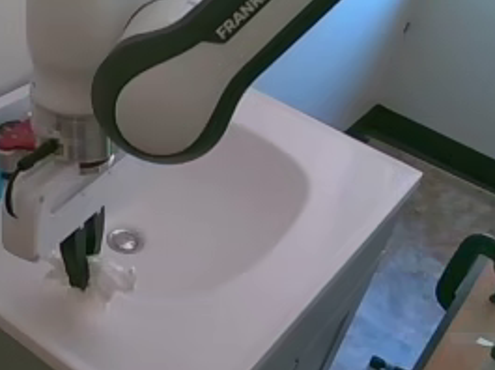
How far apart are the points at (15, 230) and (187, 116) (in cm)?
20.8
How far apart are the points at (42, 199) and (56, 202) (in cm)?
3.1
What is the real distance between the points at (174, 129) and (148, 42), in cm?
6.2
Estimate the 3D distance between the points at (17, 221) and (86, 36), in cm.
16.7
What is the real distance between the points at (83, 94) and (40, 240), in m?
0.132
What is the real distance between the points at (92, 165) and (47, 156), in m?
0.049
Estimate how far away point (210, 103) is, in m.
0.512
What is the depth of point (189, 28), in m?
0.494
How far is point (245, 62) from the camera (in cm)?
50.0
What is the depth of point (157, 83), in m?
0.505
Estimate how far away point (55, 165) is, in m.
0.648
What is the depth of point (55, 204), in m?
0.656
